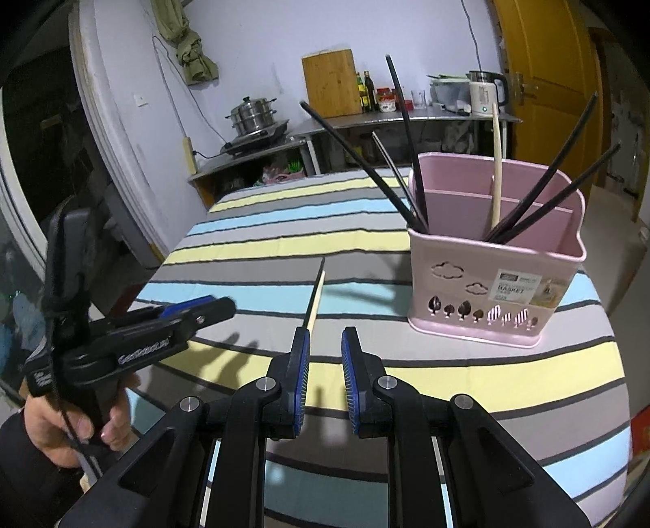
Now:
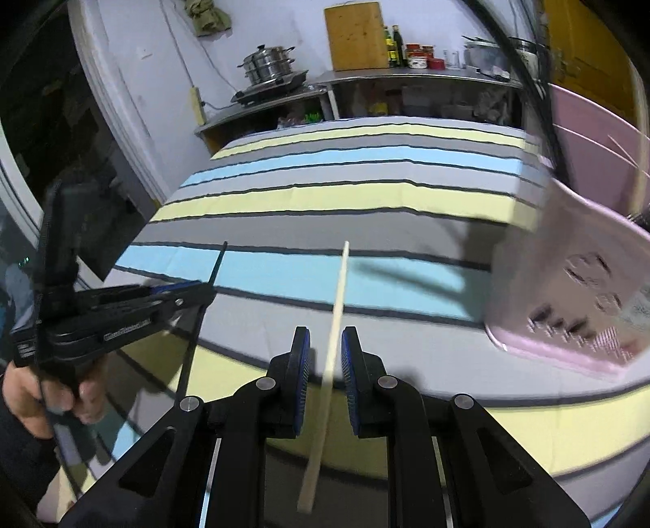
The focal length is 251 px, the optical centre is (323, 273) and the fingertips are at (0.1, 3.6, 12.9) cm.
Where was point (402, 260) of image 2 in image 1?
[354, 284]
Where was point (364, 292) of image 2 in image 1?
[328, 305]
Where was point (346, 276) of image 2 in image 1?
[320, 294]
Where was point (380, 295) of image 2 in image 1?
[338, 306]
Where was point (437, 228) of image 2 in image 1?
[379, 260]
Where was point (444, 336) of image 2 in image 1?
[380, 327]
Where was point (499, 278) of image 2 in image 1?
[415, 287]
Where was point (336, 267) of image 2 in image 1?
[311, 291]
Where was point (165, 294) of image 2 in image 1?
[185, 312]
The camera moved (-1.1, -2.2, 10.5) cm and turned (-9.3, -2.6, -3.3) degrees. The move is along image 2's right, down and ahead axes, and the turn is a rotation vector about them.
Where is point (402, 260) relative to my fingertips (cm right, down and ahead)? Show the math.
Same point in image 1: (354, 284)
Lens distortion: too large to triangulate
Depth ≈ 18.5 cm
Right of the camera ≈ 6.1 cm
Down from the camera ≈ -1.0 cm
Offset = (right, down, depth) - fingertips = (6.1, -1.0, 18.5) - (0.1, 3.6, 12.9) = (6.0, -4.6, 5.6) cm
If I closed now, would that point be between the fingertips? no
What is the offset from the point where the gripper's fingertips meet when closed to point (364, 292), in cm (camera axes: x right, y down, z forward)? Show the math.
Same point in image 1: (328, 305)
Lens distortion: small
With the camera's turn undone = (328, 305) rotated by (9.3, 2.6, 3.3) degrees = (339, 265)
Shift in y = 265 - 292 = -27 px
Pixels from centre = 265 - 273 = -8 px
Depth = (focal length * move down - pixels from centre * move ahead) / shift = (251 * (-2.2) - (-8) * 10.5) / (-27) = (-552.2 - (-84)) / (-27) = -468.2 / (-27) = 17.3 cm
Right of the camera = (x - centre x) * depth / focal length = (364 - 323) * 17.3 / 251 = 2.8 cm
Down from the camera = (y - centre y) * depth / focal length = (292 - 273) * 17.3 / 251 = 1.3 cm
Offset = (right, down, depth) - fingertips = (2.8, 1.3, 17.3) - (0.1, 3.6, 12.9) = (2.7, -2.3, 4.4) cm
If I closed now, would that point be between the fingertips? no
